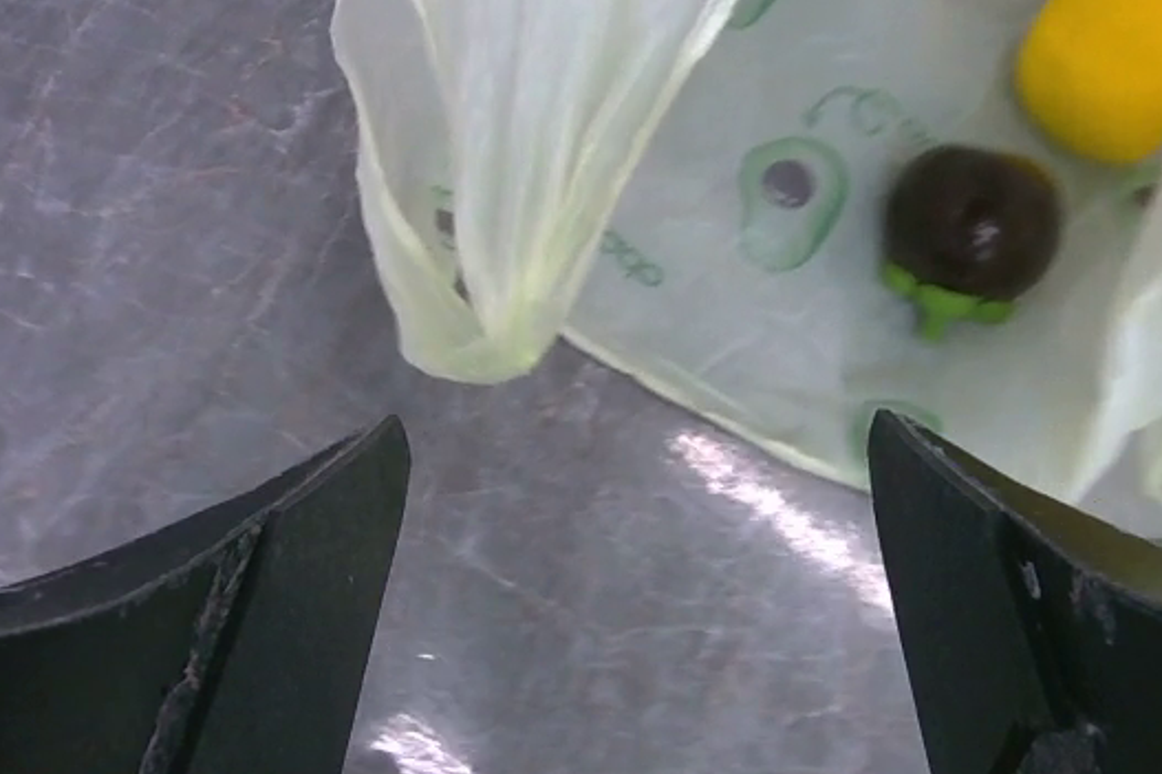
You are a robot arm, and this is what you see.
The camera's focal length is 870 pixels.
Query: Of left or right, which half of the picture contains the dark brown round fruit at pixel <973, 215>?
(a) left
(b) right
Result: (b) right
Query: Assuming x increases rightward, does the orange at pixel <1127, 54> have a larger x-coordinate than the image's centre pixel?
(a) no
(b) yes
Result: (b) yes
